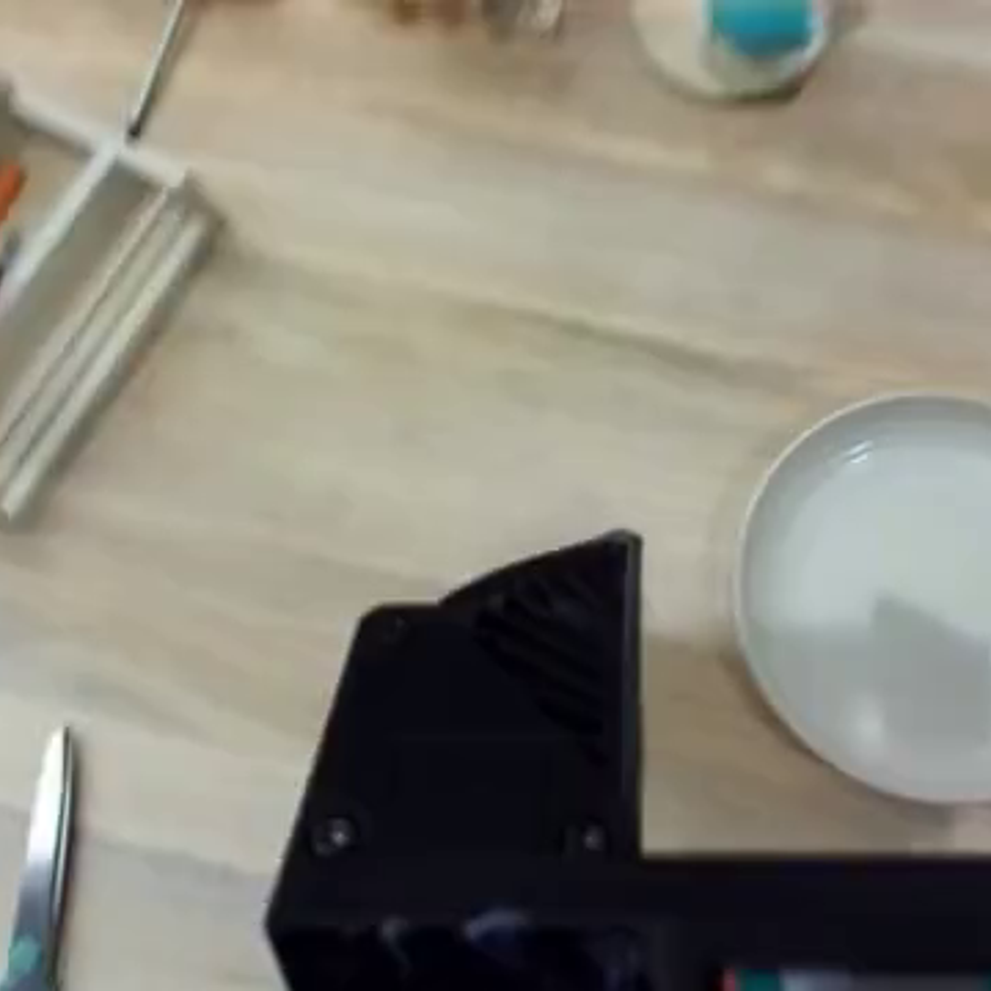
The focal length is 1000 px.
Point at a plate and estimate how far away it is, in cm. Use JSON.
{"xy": [937, 634], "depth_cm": 44.4}
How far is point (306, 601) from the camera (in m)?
0.45
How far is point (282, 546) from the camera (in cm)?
45.7
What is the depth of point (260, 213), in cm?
50.0
